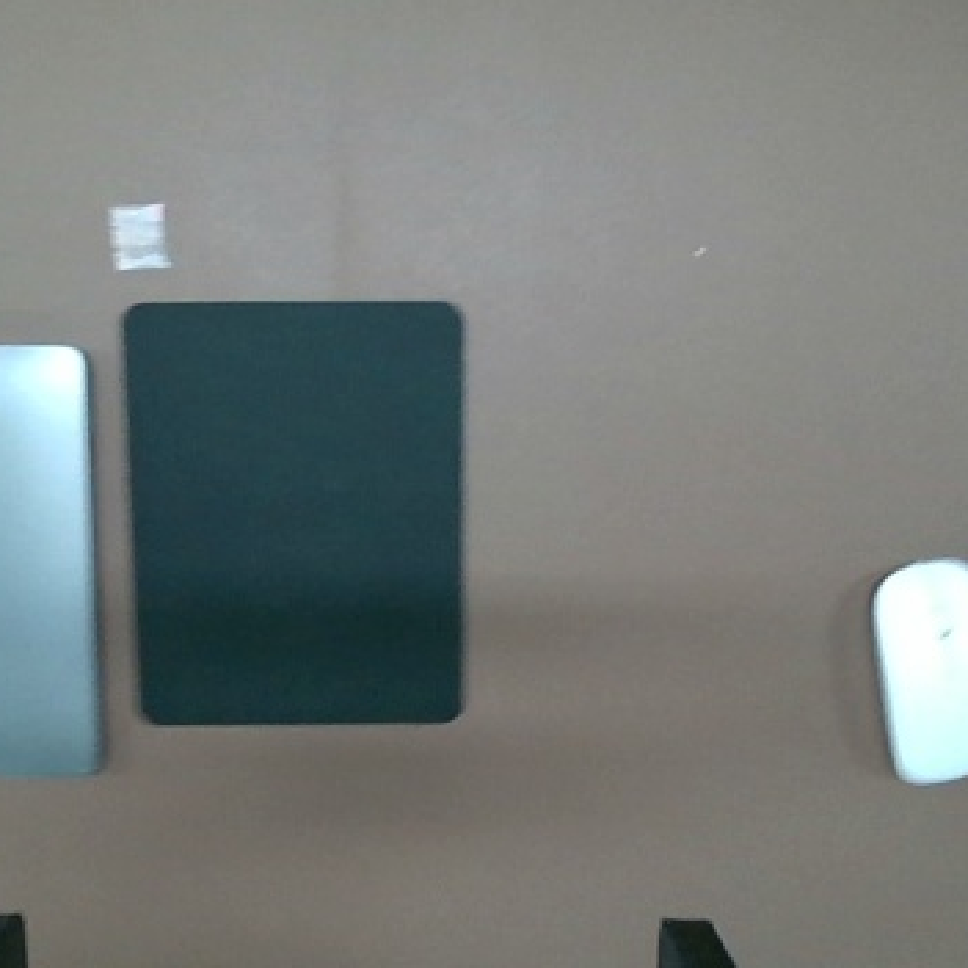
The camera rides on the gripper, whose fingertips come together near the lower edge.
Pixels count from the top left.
Prompt: Is the mouse at (944, 666) right of the gripper or left of it?
A: right
B: left
Response: A

Prompt: What's the distance to the mouse at (944, 666) from the camera position?
A: 519 millimeters
B: 1291 millimeters
C: 819 millimeters
Response: A

